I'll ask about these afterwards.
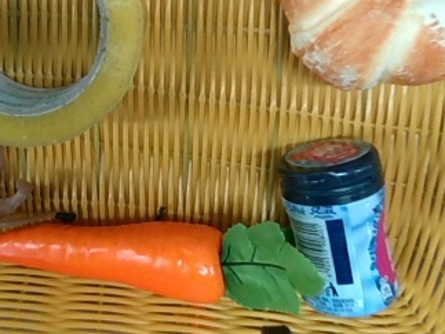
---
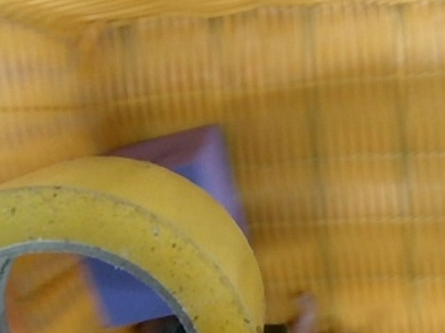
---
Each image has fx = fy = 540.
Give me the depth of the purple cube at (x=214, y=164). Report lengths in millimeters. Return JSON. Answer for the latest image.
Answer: {"value_mm": 226}
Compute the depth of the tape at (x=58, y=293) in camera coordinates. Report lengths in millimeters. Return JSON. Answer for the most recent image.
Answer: {"value_mm": 236}
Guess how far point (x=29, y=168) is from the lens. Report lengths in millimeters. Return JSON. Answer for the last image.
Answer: {"value_mm": 239}
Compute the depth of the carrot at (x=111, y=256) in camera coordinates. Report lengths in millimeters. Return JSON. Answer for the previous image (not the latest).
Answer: {"value_mm": 282}
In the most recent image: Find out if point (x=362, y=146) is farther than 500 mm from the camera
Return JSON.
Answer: {"value": false}
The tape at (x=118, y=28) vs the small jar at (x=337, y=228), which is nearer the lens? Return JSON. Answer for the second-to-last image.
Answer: {"value": "tape"}
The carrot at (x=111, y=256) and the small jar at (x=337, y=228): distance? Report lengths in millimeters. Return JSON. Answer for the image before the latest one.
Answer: {"value_mm": 116}
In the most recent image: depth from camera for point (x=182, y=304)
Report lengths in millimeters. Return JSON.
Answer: {"value_mm": 141}
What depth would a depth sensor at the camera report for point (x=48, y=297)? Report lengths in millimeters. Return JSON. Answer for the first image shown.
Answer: {"value_mm": 288}
